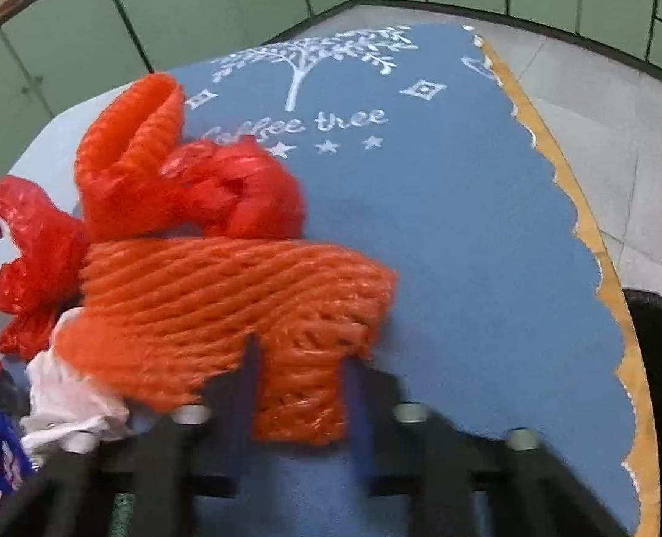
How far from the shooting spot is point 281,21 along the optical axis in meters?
1.542

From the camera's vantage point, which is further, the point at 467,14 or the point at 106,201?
the point at 467,14

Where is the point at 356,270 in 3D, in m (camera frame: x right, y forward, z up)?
(0.008, 0.118, -0.001)

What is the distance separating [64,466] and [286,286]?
8.1cm

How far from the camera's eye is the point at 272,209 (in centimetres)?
13.2

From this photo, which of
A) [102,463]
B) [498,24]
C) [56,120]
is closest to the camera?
[102,463]

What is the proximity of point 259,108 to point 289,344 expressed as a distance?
0.674 feet

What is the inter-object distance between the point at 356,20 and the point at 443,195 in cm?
199.8

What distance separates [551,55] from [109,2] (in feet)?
5.875

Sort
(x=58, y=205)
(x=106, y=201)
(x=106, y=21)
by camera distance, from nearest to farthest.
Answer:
1. (x=106, y=201)
2. (x=58, y=205)
3. (x=106, y=21)

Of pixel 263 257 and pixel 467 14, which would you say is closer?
pixel 263 257

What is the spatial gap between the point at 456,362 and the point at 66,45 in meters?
1.490

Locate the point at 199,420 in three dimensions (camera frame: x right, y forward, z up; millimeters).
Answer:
(-28, 74, -34)

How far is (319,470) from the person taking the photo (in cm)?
11.5

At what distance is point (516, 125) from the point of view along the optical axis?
8.09 inches

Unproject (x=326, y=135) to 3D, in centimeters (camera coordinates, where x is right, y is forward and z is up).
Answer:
(-0.2, 21.9, 8.1)

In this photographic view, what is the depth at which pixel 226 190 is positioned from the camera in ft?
0.446

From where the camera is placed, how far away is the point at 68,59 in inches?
36.88

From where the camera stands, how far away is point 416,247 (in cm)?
16.2

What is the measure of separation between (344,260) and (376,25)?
6.350ft

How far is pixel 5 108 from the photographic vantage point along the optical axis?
0.838 metres

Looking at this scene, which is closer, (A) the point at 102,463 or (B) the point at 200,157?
(A) the point at 102,463

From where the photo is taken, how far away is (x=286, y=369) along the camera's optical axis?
107 mm
